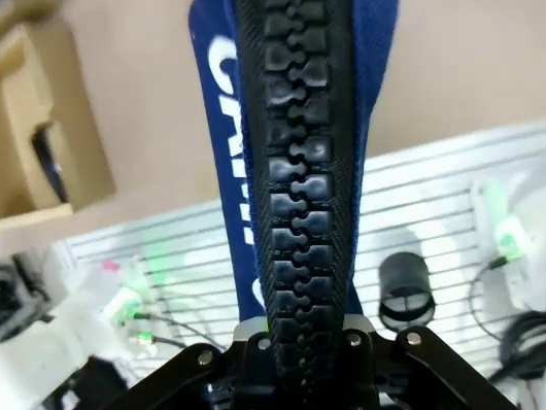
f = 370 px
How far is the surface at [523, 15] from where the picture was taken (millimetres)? 280
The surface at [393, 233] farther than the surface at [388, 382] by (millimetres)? 427
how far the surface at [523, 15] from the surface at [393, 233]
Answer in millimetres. 352
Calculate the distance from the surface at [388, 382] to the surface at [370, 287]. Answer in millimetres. 484
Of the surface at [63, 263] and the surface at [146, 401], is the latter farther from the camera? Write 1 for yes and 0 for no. 0
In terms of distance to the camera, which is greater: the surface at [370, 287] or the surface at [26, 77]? surface at [370, 287]
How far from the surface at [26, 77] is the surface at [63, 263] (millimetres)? 443
